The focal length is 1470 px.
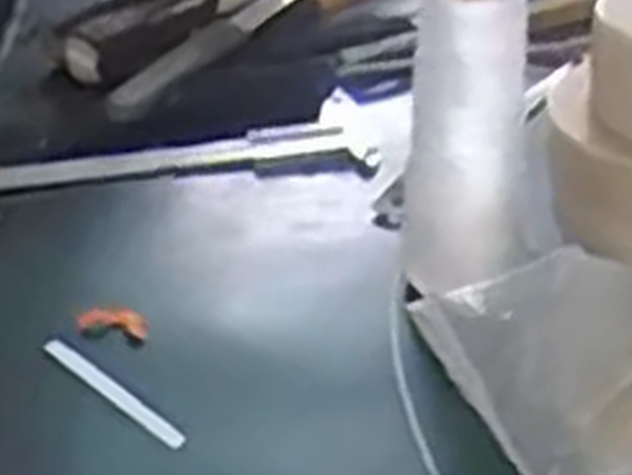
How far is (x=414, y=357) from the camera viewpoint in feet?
2.183

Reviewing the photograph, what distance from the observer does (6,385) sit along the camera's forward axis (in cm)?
67.6

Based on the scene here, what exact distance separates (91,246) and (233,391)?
5.29 inches

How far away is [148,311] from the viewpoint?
2.376 ft

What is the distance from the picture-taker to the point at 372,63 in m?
0.884

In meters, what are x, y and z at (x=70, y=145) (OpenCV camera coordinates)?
(-0.140, -0.053, 0.867)

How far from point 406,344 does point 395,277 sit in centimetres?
5.6

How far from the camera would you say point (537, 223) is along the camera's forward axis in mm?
676

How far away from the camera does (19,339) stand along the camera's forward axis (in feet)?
2.312

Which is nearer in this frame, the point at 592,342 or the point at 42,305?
the point at 592,342

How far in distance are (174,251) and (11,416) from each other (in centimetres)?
14.1

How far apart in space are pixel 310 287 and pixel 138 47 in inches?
10.50

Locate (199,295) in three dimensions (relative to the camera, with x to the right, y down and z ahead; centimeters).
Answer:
(-5.6, 2.9, 73.1)

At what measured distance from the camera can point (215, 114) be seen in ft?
2.831

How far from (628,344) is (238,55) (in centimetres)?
44.9

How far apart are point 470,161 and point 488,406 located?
167 mm

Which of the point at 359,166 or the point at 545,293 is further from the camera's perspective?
the point at 359,166

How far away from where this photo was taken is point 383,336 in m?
0.691

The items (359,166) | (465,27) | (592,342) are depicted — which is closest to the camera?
(592,342)

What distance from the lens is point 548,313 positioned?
1.758ft

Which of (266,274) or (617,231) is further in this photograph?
(266,274)

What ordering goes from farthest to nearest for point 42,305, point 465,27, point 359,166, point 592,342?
point 359,166 > point 42,305 > point 465,27 > point 592,342

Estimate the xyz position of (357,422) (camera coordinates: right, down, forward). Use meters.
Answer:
(0.018, 0.081, 0.645)
